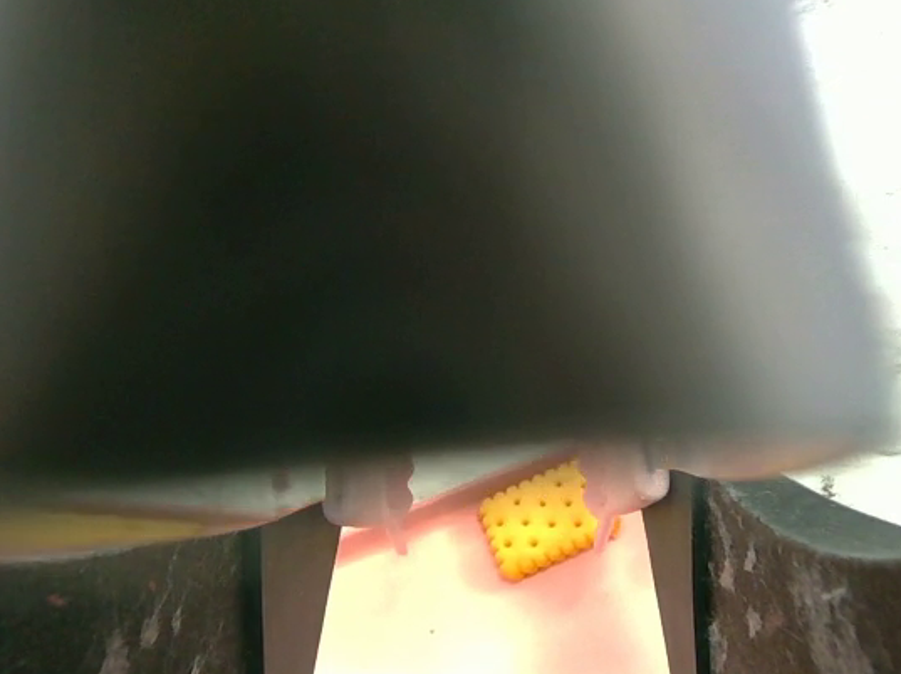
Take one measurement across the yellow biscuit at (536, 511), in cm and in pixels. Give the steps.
Actual size ≈ 3.3 cm
Edges: (523, 481), (558, 563)
Size in pixels = √((558 - 523)² + (563 - 481)²) = 89 px
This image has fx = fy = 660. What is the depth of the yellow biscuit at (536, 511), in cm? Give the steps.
Distance from the camera = focal length · actual size / size in pixels = 660 · 3.3 / 89 = 24.5 cm
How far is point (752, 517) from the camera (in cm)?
7.6
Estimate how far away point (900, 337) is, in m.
0.284
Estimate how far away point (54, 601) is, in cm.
4.9
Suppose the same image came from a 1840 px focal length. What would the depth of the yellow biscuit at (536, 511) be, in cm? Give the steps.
Distance from the camera = focal length · actual size / size in pixels = 1840 · 3.3 / 89 = 68.2 cm
